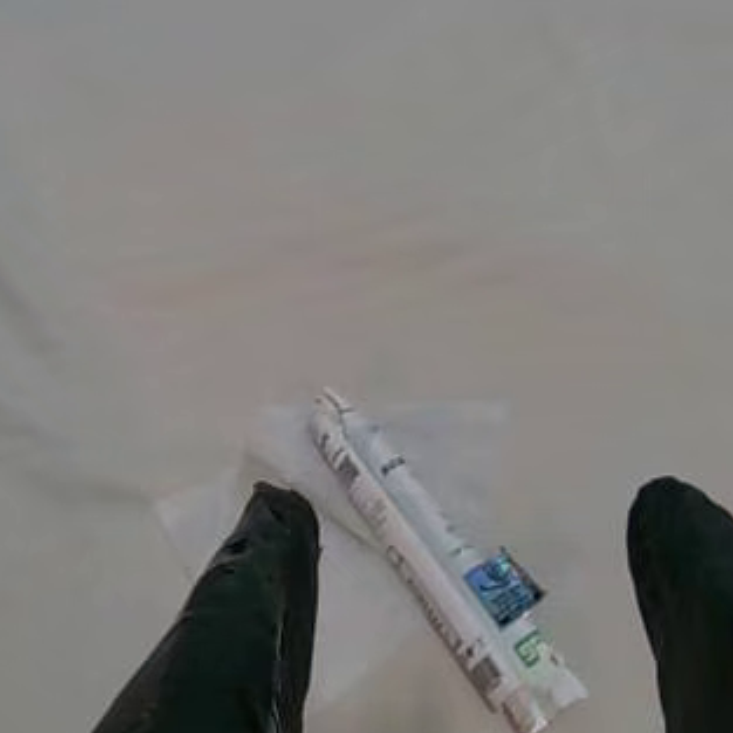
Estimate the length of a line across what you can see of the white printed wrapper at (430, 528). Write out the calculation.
Real span: about 14.9 cm
Edge pixels: (337, 393), (557, 710)
Apparent span = sqrt((557 - 337)^2 + (710 - 393)^2) = 386 px
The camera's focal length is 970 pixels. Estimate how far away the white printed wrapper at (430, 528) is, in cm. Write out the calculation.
Distance = focal length * real span / apparent span = 970 * 14.9 / 386 = 37.4 cm
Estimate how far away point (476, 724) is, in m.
0.33
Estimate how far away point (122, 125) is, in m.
0.49
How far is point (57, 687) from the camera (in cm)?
35.3
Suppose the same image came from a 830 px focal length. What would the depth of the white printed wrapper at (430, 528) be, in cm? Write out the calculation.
Distance = focal length * real span / apparent span = 830 * 14.9 / 386 = 32.0 cm
